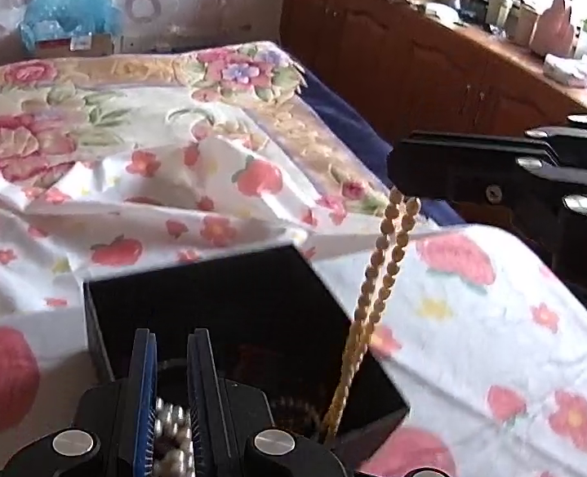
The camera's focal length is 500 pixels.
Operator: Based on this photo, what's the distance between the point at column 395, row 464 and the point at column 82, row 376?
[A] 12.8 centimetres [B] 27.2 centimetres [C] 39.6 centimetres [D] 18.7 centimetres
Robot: D
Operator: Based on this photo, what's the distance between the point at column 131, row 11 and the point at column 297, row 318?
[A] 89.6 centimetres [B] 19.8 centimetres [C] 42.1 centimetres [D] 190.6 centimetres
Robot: D
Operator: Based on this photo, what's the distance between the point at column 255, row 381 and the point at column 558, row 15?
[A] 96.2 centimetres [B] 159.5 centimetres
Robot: B
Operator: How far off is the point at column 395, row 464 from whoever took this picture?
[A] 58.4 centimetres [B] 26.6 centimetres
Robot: B
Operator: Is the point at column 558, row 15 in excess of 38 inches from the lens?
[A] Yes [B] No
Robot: A
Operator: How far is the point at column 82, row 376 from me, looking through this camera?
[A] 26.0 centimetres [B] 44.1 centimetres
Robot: A
